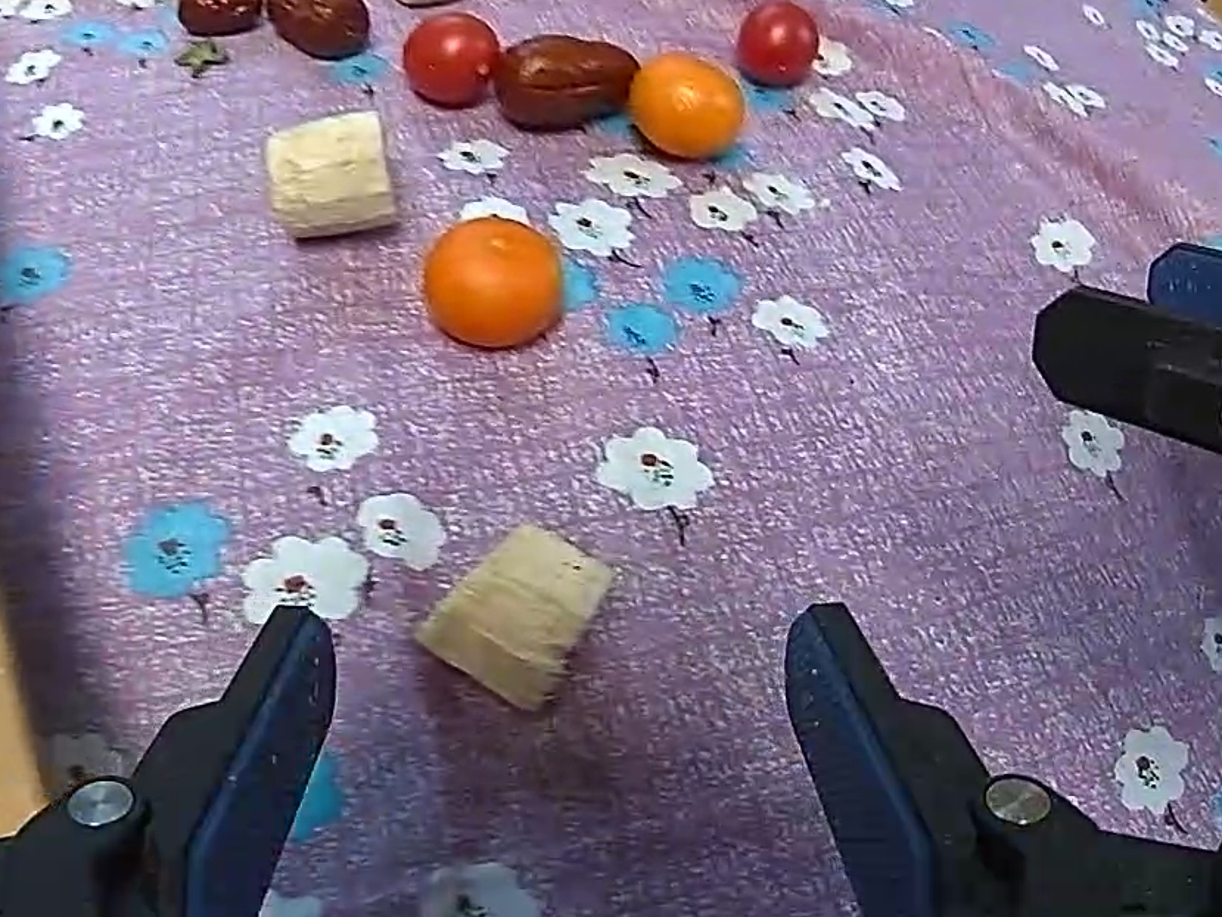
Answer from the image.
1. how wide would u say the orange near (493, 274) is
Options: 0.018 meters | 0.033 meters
0.033 meters
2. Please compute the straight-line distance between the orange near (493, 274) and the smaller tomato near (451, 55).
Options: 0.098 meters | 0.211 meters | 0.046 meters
0.098 meters
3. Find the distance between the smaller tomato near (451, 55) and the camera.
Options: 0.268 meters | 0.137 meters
0.268 meters
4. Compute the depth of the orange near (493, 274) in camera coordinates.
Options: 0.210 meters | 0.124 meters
0.210 meters
